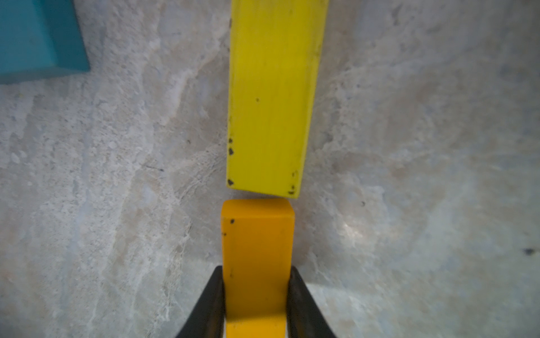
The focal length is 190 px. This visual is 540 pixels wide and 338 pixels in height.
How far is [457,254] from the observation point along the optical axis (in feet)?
0.27

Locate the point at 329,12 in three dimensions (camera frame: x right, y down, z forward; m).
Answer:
(0.025, -0.052, 0.067)

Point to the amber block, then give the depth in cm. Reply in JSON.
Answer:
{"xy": [256, 234], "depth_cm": 7.4}

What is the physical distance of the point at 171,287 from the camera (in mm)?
117

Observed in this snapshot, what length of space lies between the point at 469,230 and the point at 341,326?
75 millimetres

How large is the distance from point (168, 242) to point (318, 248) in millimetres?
82

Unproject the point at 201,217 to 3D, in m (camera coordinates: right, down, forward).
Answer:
(-0.030, 0.024, 0.099)

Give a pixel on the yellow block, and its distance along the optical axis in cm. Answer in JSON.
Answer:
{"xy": [272, 102], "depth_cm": 6.5}

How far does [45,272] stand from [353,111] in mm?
219

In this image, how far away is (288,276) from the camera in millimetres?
79

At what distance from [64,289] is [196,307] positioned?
141mm

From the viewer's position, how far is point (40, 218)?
0.12 meters

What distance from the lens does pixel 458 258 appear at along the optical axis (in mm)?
83

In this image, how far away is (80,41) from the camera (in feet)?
0.27

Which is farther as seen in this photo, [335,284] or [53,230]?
[53,230]

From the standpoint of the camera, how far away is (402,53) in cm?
6.7

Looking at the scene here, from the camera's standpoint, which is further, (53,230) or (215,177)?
(53,230)

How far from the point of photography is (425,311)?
92mm

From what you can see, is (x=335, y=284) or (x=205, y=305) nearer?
(x=205, y=305)
